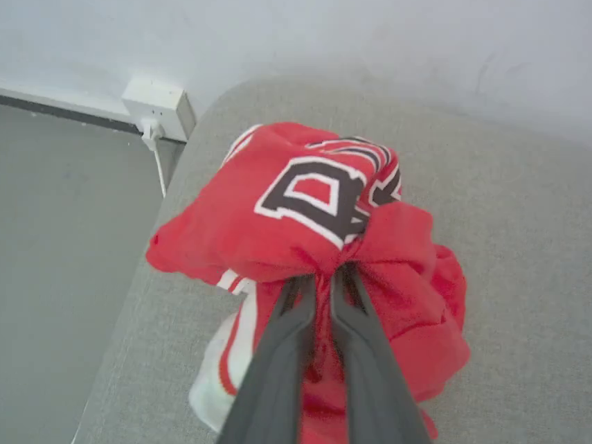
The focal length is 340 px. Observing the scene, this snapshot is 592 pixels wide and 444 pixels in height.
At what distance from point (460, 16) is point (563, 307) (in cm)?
32.0

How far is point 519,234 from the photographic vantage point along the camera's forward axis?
31.2 cm

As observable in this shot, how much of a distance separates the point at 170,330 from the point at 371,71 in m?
0.401

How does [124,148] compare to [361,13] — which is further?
[124,148]

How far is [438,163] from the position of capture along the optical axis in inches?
13.73

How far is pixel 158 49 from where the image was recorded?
564mm

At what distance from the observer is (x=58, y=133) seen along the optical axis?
30.51 inches

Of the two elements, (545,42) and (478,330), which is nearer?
(478,330)

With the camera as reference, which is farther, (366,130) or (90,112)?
(90,112)

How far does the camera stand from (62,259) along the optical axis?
67.6 cm

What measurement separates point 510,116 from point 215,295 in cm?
45.2

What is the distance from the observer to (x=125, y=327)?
0.950 ft

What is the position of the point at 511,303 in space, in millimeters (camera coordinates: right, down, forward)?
(186, 72, 279)

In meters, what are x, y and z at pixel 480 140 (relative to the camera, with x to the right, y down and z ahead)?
(0.212, -0.094, 0.373)

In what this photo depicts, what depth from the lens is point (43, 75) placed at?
0.733 metres

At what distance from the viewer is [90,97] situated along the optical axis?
2.489 feet

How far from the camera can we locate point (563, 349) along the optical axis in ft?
0.867

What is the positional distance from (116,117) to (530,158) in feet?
2.581

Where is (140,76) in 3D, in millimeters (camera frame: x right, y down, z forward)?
(-278, -262, 642)

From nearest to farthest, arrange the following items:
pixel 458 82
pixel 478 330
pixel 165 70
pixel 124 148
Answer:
pixel 478 330 < pixel 458 82 < pixel 165 70 < pixel 124 148

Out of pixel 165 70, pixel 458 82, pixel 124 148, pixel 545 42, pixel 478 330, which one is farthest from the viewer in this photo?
pixel 124 148

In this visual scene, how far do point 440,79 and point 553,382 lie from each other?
1.218 feet

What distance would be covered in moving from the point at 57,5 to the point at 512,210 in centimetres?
69.7
